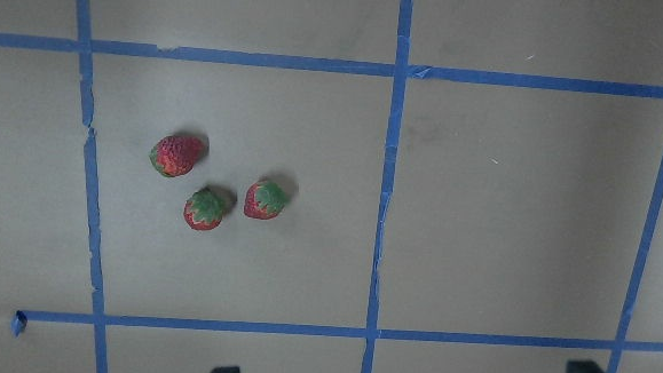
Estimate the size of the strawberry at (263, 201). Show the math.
Actual size ≈ 3.3 cm
Endpoints: (249, 216), (278, 187)
Size in the image = √((278 − 249)² + (216 − 187)²) = 41 px
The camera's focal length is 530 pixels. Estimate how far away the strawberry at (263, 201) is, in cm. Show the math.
Distance from the camera = focal length × actual size / size in the image = 530 × 3.3 / 41 = 42.7 cm
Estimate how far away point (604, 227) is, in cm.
46.5
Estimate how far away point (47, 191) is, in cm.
43.3
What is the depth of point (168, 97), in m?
0.417
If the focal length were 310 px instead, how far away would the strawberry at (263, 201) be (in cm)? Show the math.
Distance from the camera = focal length × actual size / size in the image = 310 × 3.3 / 41 = 25.0 cm
